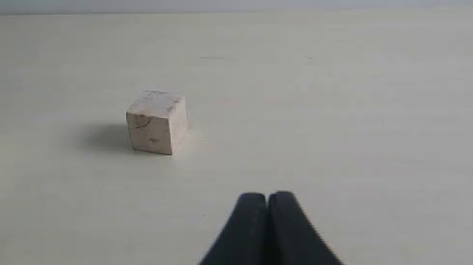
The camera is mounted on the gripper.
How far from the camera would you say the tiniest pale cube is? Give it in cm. 40.0
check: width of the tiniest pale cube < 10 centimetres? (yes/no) yes
